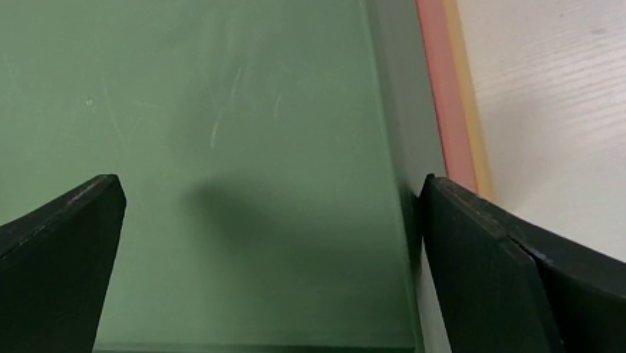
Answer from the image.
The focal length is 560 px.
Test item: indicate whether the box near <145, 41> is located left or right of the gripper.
Left, as far as I can tell.
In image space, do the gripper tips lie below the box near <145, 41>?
Yes.
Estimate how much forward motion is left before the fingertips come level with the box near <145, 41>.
41 mm more.
